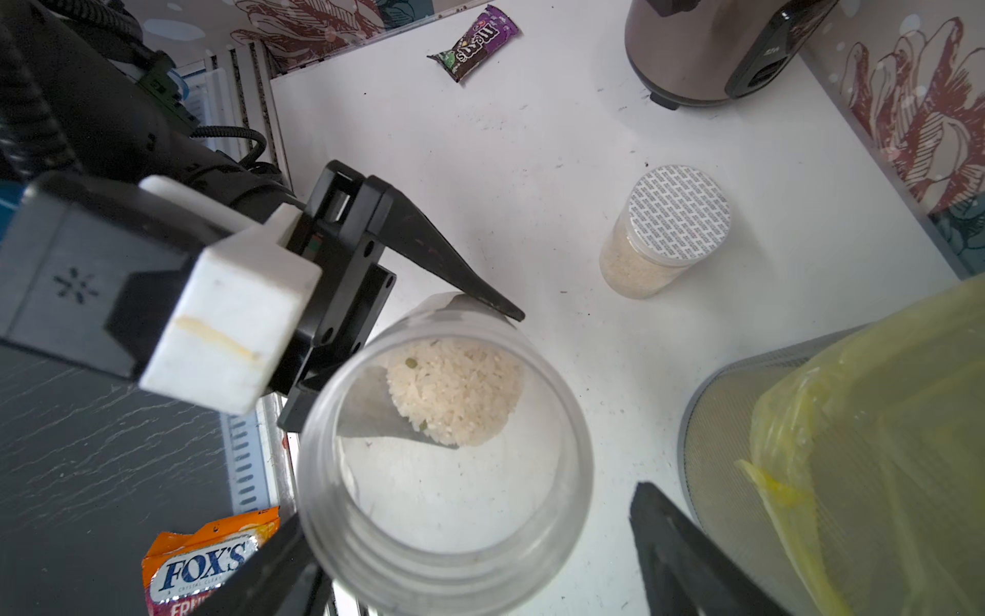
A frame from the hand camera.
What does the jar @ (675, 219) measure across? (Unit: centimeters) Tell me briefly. Measured across, the jar @ (675, 219) comes to 7.6 cm.
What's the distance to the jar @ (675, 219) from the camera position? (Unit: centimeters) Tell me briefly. Relative to the camera, the jar @ (675, 219) sits at a depth of 29.2 cm.
